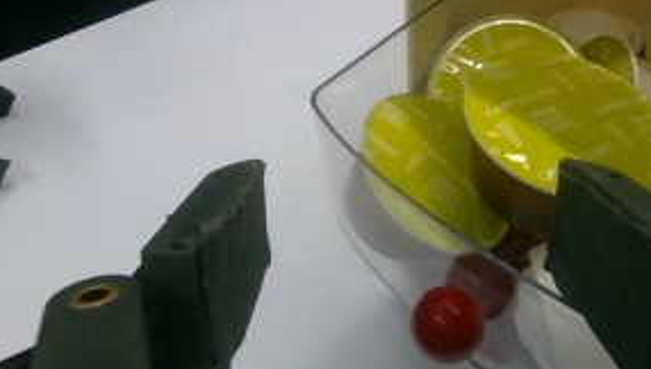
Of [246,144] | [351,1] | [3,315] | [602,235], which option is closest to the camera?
[602,235]

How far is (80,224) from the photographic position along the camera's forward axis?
12.50 inches

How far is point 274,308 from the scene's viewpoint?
0.268 metres

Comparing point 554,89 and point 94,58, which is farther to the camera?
point 94,58

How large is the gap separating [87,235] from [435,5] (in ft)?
0.828

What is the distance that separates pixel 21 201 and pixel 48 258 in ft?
0.188

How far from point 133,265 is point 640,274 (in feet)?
0.899

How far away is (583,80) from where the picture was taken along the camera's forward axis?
0.493 feet

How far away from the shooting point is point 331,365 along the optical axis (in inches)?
9.65

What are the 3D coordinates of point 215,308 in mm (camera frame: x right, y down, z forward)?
(-16, 18, 75)

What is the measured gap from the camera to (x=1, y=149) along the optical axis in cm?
36.9

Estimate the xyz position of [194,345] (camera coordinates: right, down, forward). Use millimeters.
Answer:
(-19, 23, 74)

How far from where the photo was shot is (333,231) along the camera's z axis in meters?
0.299

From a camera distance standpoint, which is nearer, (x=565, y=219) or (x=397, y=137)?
(x=565, y=219)

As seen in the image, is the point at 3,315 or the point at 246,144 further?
the point at 246,144

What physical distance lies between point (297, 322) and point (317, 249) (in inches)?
1.80

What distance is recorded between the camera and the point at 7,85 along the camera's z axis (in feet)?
1.386

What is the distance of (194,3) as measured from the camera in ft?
1.651

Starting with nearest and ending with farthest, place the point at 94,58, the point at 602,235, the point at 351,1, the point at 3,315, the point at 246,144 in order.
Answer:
the point at 602,235
the point at 3,315
the point at 246,144
the point at 94,58
the point at 351,1

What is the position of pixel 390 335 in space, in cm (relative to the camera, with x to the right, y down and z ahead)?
(3.3, 7.6, 25.2)

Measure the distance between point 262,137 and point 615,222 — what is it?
11.87 inches

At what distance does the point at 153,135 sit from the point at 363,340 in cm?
21.8

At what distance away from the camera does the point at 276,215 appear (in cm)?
31.1
